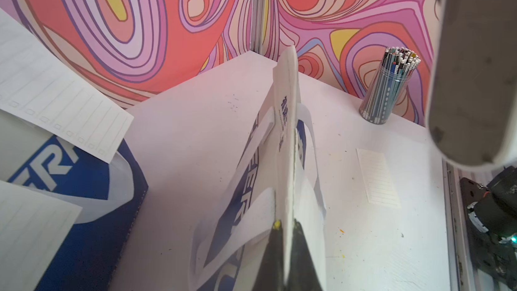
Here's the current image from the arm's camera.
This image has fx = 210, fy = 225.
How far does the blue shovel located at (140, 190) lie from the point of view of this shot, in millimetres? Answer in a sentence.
I can't find the blue shovel in this picture.
